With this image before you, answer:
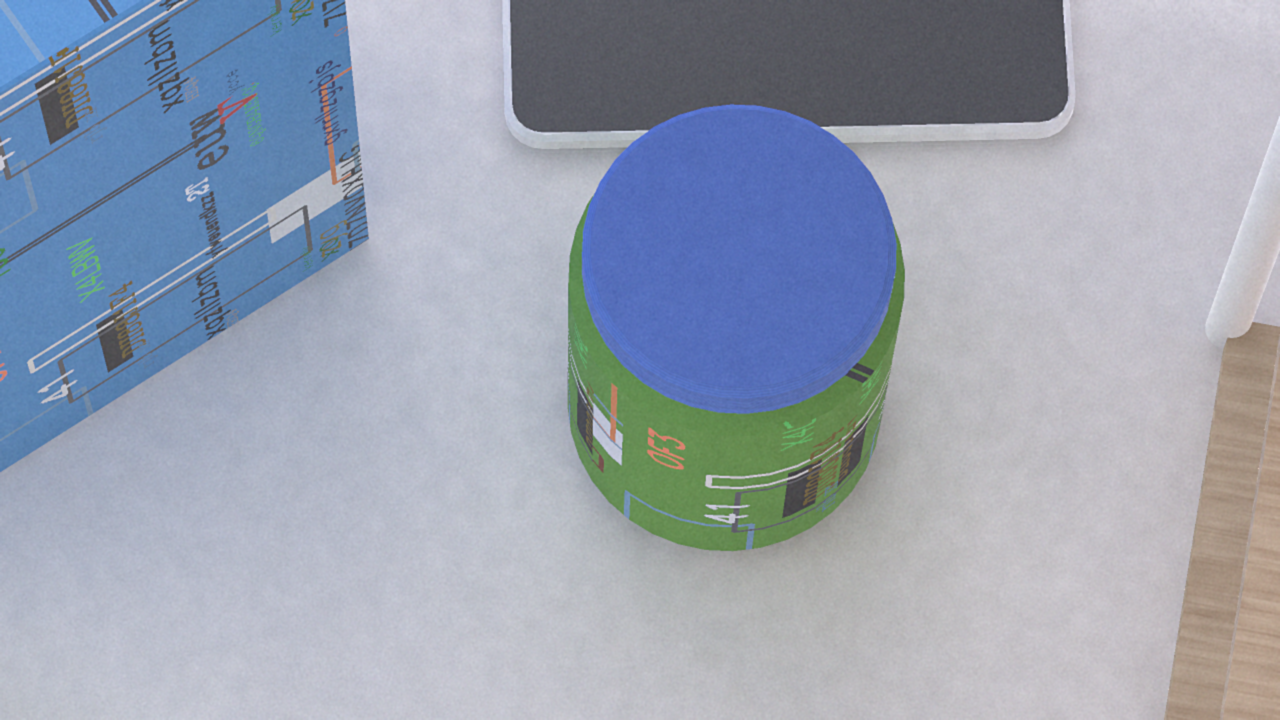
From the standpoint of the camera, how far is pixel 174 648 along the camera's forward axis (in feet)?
4.124

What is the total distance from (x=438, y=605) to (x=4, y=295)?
15.5 cm

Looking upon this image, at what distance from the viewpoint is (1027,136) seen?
4.281ft

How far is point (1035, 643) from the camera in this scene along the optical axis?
4.137ft

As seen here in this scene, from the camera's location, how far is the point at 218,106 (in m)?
1.157

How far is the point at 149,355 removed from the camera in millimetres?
1267

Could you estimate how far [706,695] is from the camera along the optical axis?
4.118 ft

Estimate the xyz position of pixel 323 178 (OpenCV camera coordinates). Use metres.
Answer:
(-0.079, -0.045, 1.238)

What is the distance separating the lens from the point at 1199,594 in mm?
1257

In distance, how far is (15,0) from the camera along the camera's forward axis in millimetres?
1081

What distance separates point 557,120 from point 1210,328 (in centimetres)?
17.9

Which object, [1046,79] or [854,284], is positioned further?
[1046,79]

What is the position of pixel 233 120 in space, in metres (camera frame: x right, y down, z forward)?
(-0.096, -0.057, 1.170)

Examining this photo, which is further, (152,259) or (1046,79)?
(1046,79)

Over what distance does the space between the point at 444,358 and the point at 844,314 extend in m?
0.155

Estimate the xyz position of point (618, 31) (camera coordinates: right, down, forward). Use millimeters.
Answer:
(-6, -87, 1308)

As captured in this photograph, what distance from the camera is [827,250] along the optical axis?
1172 millimetres

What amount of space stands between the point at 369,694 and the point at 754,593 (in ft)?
0.334

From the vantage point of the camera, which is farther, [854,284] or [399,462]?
[399,462]

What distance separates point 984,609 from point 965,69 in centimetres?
14.7

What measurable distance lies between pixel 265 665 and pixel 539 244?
0.440ft
